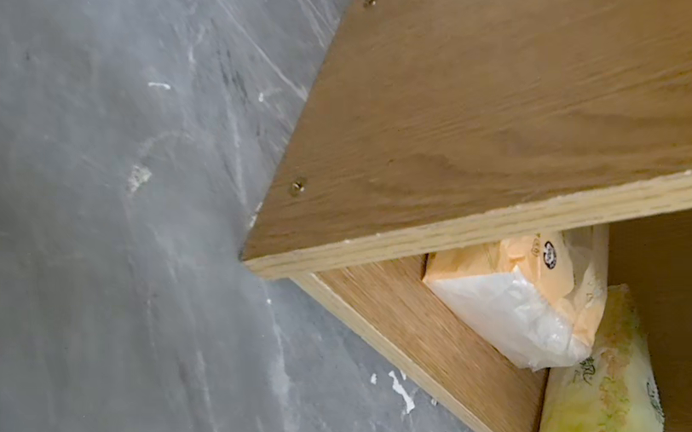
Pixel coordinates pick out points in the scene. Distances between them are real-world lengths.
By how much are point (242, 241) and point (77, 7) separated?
0.244ft

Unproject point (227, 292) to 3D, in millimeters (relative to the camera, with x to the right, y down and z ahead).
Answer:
(-37, 25, 198)

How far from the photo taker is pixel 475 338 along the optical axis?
276 millimetres

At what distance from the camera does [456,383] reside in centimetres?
25.6

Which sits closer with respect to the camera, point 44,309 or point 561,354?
point 44,309

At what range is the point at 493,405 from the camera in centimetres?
27.8

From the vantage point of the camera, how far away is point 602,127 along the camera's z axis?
0.445 feet

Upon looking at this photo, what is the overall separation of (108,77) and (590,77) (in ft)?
0.44

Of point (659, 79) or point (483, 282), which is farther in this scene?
point (483, 282)

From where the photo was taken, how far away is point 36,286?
0.16 meters

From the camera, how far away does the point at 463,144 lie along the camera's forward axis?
0.543ft

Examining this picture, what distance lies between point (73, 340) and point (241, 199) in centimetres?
7.0

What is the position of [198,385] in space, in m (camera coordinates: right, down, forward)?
(-0.044, 0.050, 0.184)

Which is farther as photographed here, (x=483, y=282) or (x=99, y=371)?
(x=483, y=282)

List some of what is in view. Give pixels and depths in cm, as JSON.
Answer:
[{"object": "floral yellow pack", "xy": [605, 417], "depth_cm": 28.1}, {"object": "pale orange pack", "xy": [527, 293], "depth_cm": 22.8}]

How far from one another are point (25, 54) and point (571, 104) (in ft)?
0.46

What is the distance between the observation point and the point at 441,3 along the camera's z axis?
223mm

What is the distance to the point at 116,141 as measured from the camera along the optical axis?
18.2 cm
